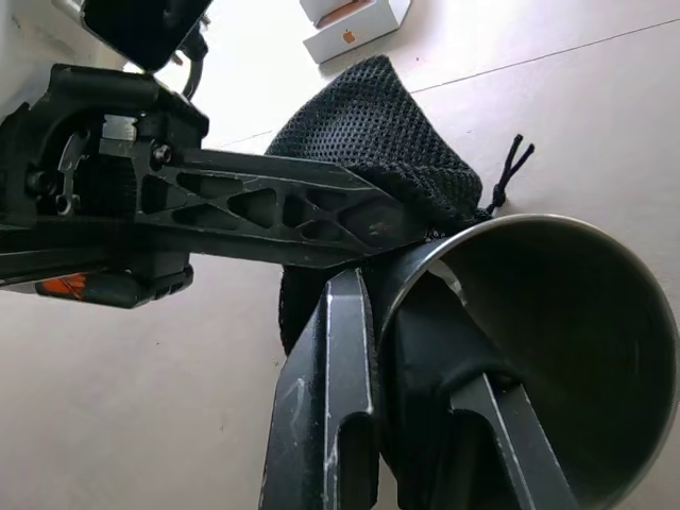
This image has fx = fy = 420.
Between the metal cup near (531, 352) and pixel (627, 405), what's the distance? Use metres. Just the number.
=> 0.029
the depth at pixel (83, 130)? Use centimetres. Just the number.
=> 10.4
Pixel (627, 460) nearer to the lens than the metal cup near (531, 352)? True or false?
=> true
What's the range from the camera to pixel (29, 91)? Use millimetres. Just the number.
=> 105
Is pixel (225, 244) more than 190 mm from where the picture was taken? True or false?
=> false
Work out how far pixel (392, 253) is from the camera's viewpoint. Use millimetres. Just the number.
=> 97
